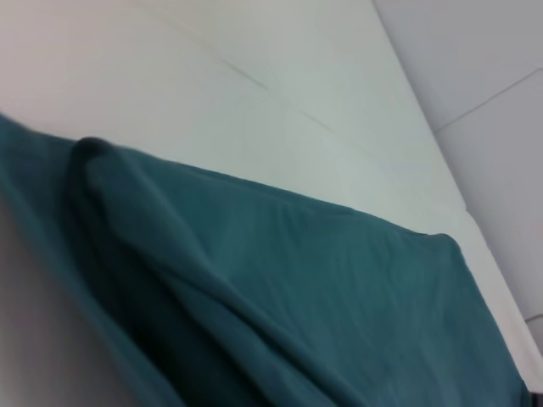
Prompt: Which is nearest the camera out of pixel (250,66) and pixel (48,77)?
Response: pixel (48,77)

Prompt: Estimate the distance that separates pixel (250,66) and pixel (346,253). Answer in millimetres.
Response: 194 millimetres

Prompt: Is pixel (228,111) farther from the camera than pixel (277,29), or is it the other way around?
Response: pixel (277,29)

